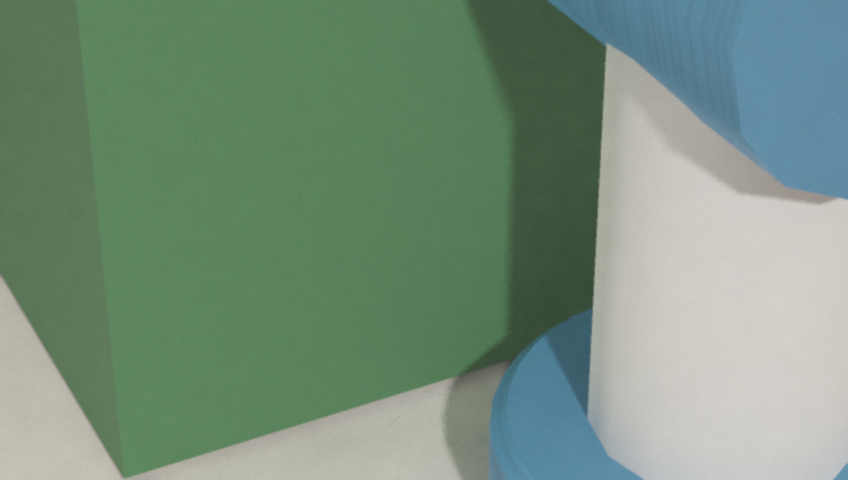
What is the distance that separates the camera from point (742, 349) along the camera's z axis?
48.3 cm

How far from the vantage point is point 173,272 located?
0.538 m

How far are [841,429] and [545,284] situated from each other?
116 mm

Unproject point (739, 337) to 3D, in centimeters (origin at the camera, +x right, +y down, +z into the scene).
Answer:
(6.9, 2.1, 48.1)

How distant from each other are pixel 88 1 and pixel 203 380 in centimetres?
11.5

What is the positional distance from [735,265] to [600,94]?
0.369 feet

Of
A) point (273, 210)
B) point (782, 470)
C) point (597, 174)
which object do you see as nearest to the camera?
point (782, 470)

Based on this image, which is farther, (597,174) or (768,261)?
(597,174)

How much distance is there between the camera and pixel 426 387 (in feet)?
1.971

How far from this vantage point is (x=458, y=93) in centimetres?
55.0

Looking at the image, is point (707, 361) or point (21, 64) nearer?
point (707, 361)

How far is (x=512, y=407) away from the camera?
53.7cm

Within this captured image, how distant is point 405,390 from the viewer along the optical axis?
59.4 centimetres

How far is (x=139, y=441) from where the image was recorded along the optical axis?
0.560 metres

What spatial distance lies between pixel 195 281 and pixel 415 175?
63 millimetres

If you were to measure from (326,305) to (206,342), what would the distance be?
0.110 feet

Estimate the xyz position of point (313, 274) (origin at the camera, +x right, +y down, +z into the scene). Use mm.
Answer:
(-28, 9, 558)

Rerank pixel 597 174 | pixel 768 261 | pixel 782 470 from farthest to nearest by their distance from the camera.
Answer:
1. pixel 597 174
2. pixel 782 470
3. pixel 768 261

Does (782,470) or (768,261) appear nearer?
(768,261)

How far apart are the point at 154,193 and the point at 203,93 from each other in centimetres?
2.8

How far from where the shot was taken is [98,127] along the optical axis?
0.507 m

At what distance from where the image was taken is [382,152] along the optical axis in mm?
549

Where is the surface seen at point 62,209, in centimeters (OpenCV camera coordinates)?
(-9.1, -0.8, 55.0)
